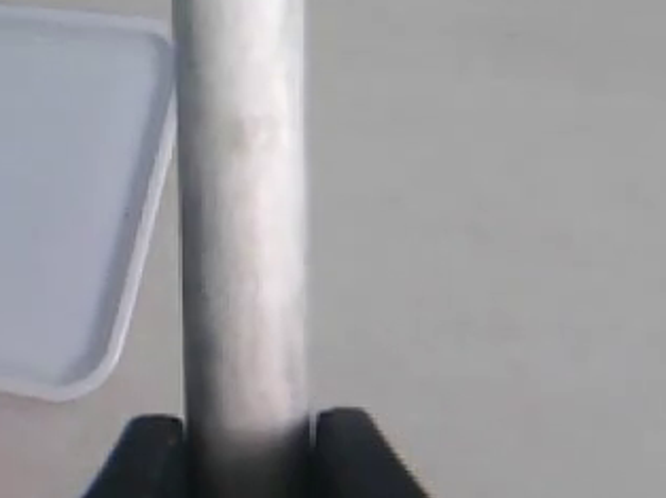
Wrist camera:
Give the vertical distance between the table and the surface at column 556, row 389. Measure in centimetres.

0.0 cm.

